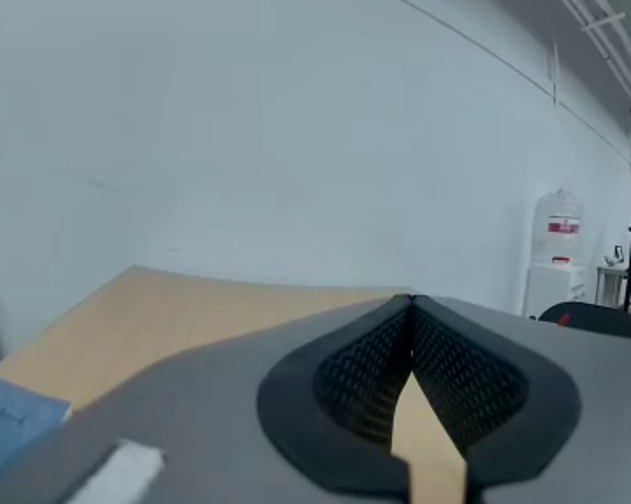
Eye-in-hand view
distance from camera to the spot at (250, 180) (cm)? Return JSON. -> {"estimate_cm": 86.5}
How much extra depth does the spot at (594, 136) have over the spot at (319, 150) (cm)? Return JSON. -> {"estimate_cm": 45.4}
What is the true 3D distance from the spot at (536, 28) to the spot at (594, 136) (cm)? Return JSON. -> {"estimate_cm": 120.7}
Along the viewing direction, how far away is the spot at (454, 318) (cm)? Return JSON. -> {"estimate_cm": 8.9}
